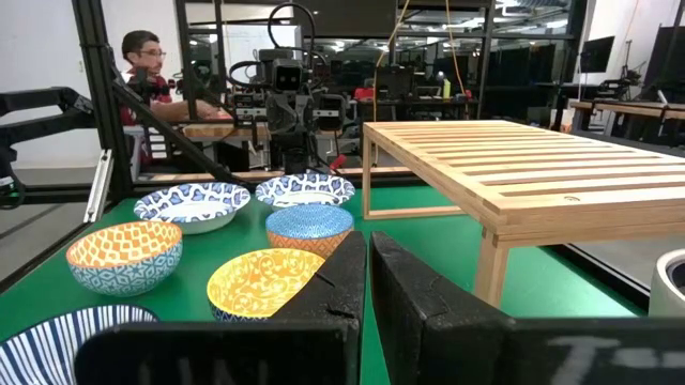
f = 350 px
**Question:** Is the camera closer to the spot at pixel (201, 186) than to the spot at pixel (543, 76)? Return a boolean.
**Answer:** True

**Question:** Is the camera closer to the spot at pixel (228, 366) than to the spot at pixel (70, 296)? Return a boolean.
**Answer:** True

**Question:** Is the camera closer to the spot at pixel (64, 163) than to the spot at pixel (184, 292)? Return a boolean.
**Answer:** False

**Question:** what depth is the spot at pixel (514, 37) at
Report lengths in mm.
**Answer:** 3948 millimeters

